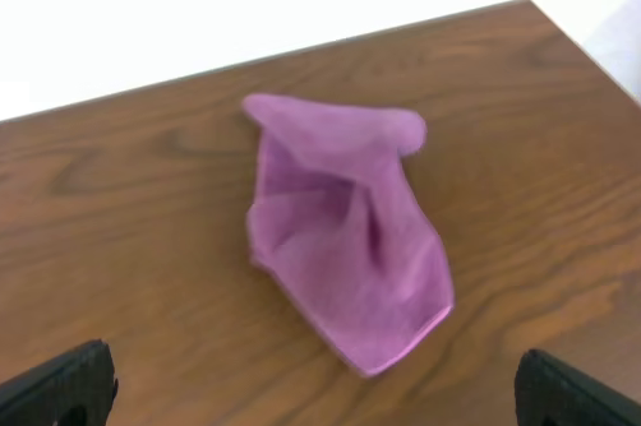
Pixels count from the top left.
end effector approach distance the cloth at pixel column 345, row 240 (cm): 19.2
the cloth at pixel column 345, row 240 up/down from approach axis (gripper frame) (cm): 5.9 down
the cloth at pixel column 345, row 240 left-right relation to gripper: right
